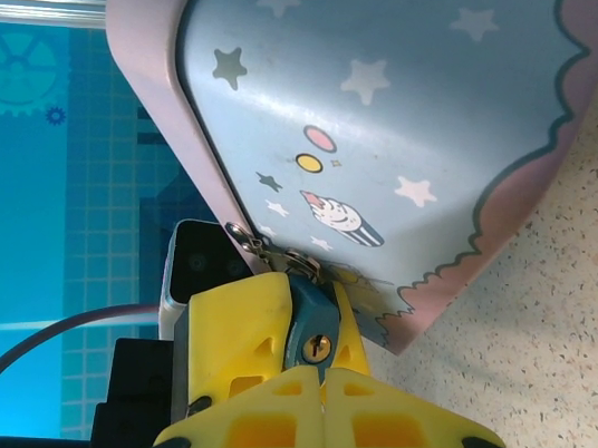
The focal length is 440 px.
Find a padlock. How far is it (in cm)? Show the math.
Position in the image: (307, 324)
Edges: (291, 327), (338, 330)
Apparent size = sqrt((338 - 291)^2 + (330 - 327)^2) = 47 px
True size: about 1.3 cm
Depth = focal length * true size / apparent size = 440 * 1.3 / 47 = 12.2 cm
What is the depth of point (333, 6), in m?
0.063
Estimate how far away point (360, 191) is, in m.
0.076
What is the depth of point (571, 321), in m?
0.187
